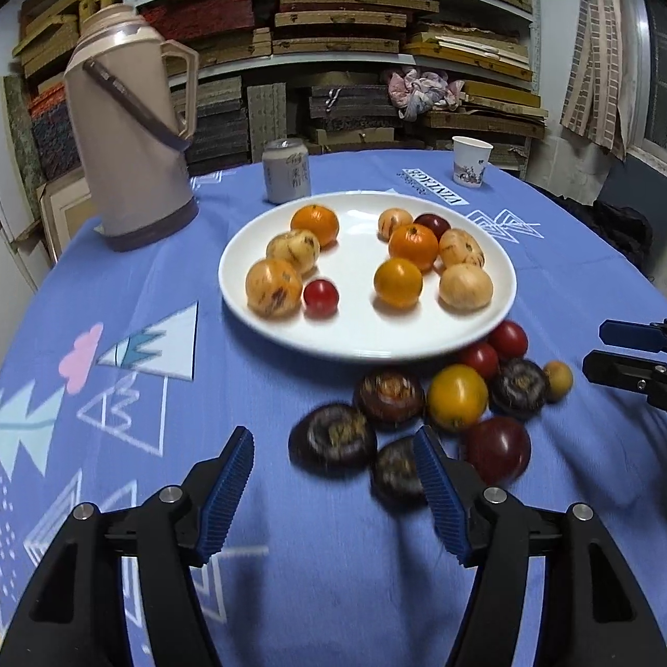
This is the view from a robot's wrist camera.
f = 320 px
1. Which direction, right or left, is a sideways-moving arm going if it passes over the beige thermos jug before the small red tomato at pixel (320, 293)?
Right.
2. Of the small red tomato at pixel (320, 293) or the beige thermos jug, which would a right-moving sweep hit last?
The small red tomato.
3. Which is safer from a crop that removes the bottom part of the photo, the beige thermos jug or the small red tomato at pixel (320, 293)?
The beige thermos jug.
